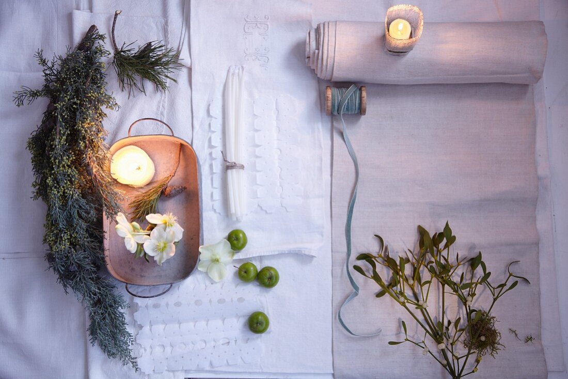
width of the lit candle in tray at (132, 166)	75 mm
the pale blue ribbon at (349, 210) - width	9 mm
true width of the hanging greenery bundle at (79, 184)	129 mm
the copper baking tray at (172, 205) physical width	170 mm
physical length of the copper baking tray at (172, 205)	293 mm
